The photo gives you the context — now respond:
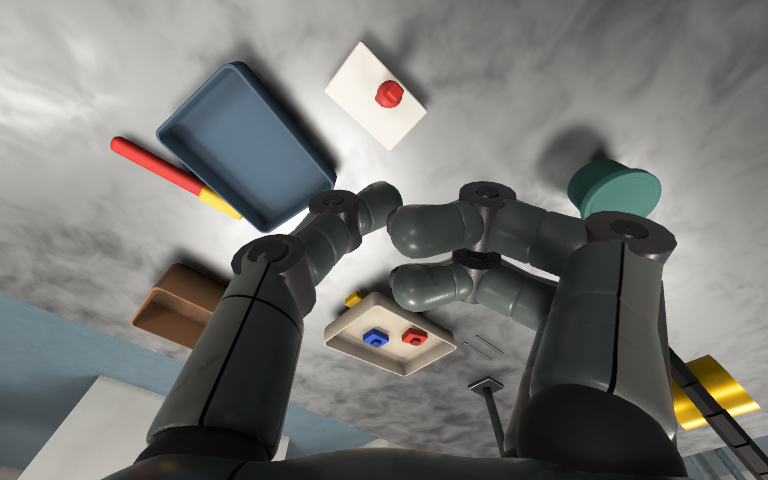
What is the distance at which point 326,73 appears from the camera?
0.276 meters

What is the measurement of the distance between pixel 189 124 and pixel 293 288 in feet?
0.992

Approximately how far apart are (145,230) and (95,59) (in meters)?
0.189

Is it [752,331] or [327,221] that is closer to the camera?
[327,221]

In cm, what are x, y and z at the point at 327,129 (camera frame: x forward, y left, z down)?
(30.5, 5.7, -11.2)

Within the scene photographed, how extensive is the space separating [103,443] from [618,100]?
9.478 ft

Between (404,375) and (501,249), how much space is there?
1.633 feet

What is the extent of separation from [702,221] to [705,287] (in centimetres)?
13.7

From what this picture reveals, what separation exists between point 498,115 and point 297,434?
10.128 feet

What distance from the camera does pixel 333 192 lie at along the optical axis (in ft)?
0.376

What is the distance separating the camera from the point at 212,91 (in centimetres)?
28.0

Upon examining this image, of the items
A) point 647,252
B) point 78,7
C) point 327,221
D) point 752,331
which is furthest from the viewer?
point 752,331

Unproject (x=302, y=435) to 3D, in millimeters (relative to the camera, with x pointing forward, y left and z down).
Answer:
(2646, 716, 1716)

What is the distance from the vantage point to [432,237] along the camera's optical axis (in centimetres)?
8.0

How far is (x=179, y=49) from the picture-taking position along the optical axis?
0.264 meters

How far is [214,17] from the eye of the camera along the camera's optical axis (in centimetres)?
25.1

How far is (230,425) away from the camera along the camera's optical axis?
0.161 ft

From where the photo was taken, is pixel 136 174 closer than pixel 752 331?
Yes

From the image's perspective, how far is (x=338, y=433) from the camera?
2625mm

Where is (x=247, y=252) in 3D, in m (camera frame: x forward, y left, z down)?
(0.085, 0.038, 0.004)

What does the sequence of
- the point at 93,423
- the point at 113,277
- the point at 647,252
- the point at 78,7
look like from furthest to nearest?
1. the point at 93,423
2. the point at 113,277
3. the point at 78,7
4. the point at 647,252

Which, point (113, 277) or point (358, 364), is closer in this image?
point (113, 277)

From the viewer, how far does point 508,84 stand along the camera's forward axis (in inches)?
11.10
